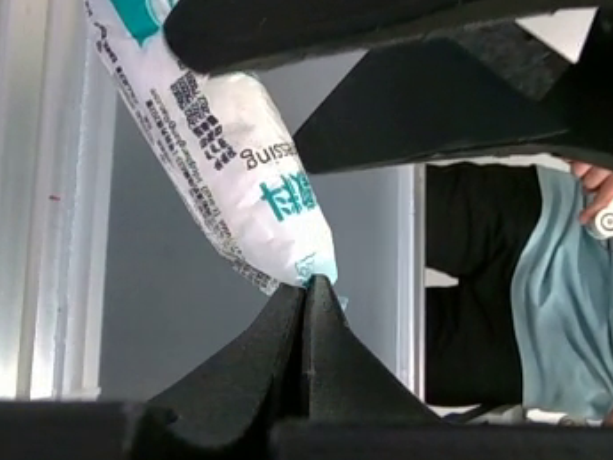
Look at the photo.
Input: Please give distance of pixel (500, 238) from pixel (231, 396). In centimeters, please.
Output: 97.6
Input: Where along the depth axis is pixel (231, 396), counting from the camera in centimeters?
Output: 8.3
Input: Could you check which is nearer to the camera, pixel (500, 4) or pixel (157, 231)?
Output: pixel (500, 4)
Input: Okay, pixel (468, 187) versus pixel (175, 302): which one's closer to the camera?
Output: pixel (175, 302)
